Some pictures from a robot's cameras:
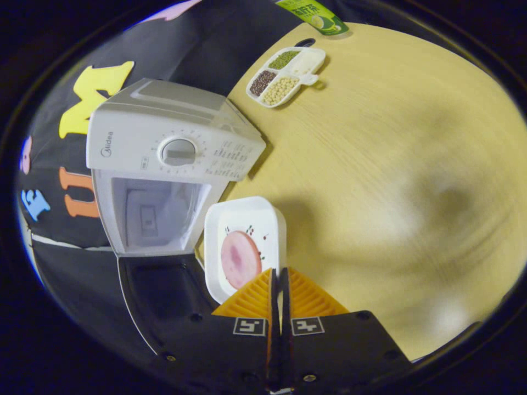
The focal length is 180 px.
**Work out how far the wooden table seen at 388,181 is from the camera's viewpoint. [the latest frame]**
Roughly 5.3 in

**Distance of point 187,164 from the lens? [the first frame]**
Roughly 7.8 in

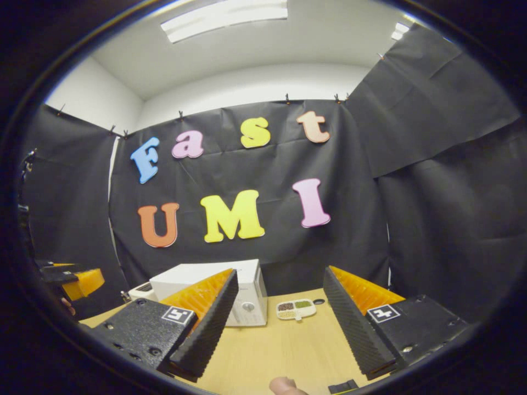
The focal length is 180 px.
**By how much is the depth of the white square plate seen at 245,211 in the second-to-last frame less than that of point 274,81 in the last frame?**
42.4 in

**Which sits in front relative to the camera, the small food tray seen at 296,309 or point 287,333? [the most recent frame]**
Point 287,333

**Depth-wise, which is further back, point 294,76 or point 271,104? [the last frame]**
Point 294,76

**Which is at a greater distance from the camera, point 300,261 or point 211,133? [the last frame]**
Point 211,133

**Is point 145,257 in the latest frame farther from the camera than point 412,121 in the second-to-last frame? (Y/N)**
Y

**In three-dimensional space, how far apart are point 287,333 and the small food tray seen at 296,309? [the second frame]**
Roughly 6.9 in

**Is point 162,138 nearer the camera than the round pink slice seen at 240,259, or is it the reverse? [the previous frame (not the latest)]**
Point 162,138

